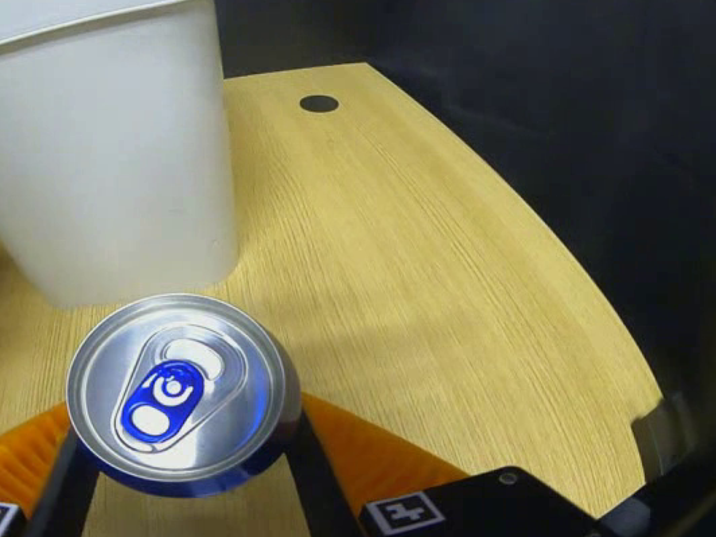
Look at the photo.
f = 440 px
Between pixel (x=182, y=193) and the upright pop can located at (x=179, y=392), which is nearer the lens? upright pop can located at (x=179, y=392)
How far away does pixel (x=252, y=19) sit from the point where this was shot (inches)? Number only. 17.2
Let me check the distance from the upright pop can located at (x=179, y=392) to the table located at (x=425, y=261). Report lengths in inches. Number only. 9.2
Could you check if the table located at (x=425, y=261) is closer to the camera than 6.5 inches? No.
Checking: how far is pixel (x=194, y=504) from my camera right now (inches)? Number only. 7.3
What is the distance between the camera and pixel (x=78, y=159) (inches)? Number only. 6.4
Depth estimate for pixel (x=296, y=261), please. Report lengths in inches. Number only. 11.8
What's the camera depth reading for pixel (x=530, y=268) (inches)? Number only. 12.6
